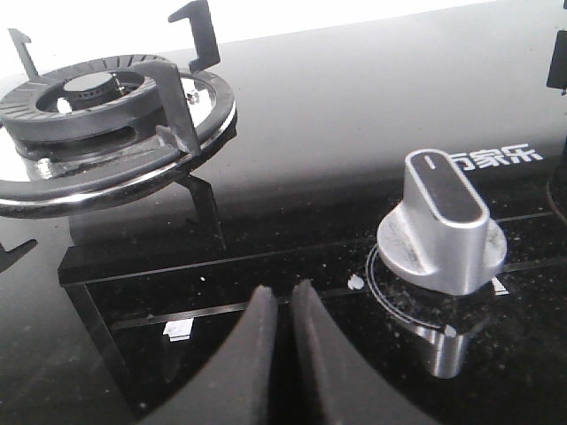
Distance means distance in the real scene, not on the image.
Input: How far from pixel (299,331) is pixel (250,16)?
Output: Around 53.7 cm.
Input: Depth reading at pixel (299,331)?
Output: Around 9.1 cm.
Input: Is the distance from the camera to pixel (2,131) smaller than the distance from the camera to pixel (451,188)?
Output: No.
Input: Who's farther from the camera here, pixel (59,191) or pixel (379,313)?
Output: Pixel (59,191).
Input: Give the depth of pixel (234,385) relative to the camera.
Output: Around 7.0 cm.
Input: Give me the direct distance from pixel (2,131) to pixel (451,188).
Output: Around 35.3 cm.
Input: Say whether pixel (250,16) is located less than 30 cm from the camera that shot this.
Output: No.
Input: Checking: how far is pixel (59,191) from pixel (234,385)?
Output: Around 21.8 cm.
